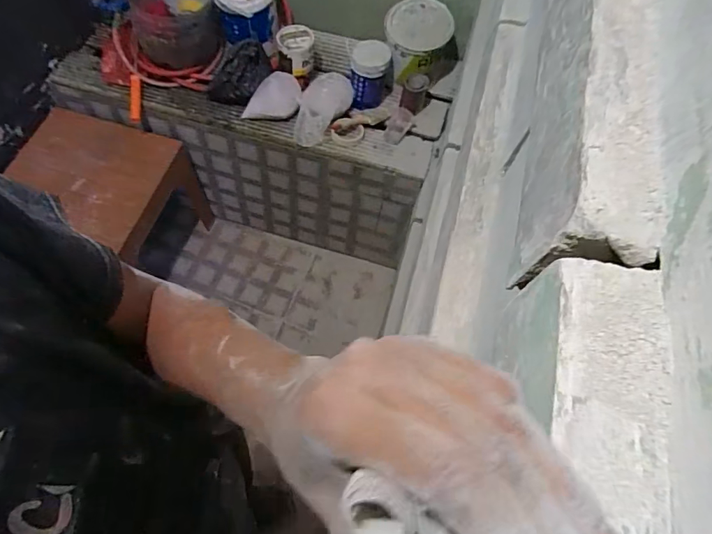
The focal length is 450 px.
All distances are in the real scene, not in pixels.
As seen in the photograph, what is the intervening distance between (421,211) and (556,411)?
1.074m

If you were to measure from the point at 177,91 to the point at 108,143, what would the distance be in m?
0.263

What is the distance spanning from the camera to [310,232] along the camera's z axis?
1.661 metres

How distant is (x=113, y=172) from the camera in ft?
4.242

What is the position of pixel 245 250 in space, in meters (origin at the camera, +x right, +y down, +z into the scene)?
(-0.437, -0.065, 1.715)

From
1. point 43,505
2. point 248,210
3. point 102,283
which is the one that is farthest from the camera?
point 248,210

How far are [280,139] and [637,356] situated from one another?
1219mm

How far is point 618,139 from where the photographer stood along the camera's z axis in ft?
0.835

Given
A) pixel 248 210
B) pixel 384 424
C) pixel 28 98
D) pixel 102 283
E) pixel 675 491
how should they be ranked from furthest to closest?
pixel 248 210, pixel 28 98, pixel 102 283, pixel 675 491, pixel 384 424

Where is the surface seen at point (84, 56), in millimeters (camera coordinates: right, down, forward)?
(-834, -643, 1317)

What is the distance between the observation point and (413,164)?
1.300 meters

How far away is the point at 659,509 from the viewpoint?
0.170 meters

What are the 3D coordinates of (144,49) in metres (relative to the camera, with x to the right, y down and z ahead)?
(-0.614, -0.625, 1.259)

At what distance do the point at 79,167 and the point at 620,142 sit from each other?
4.696 feet

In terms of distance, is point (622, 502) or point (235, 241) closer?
point (622, 502)

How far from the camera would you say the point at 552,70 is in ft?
1.119

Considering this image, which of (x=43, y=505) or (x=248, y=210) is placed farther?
(x=248, y=210)

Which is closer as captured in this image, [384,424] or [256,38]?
[384,424]

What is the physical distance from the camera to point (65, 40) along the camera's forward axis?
50.52 inches

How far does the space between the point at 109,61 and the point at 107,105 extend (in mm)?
144

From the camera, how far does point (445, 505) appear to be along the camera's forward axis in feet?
0.408

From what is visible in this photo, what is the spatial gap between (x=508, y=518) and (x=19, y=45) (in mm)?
1649

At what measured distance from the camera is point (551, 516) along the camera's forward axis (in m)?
0.138
